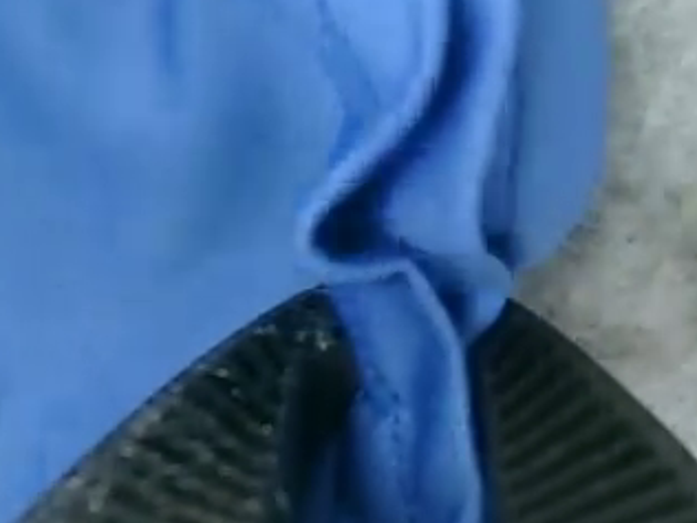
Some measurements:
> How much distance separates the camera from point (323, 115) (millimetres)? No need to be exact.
120 millimetres.
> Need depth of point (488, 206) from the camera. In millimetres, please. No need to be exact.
113 millimetres.
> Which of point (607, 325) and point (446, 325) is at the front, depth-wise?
Point (446, 325).
